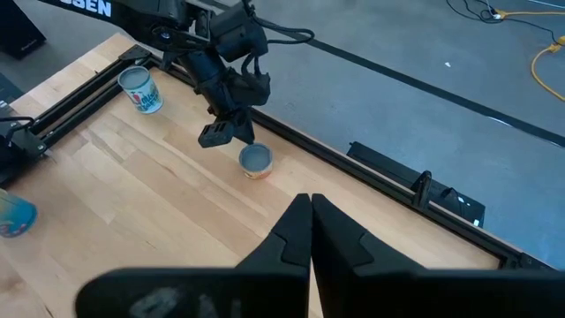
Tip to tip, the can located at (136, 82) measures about 10.1 cm.
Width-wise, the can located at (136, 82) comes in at 6.0 cm.
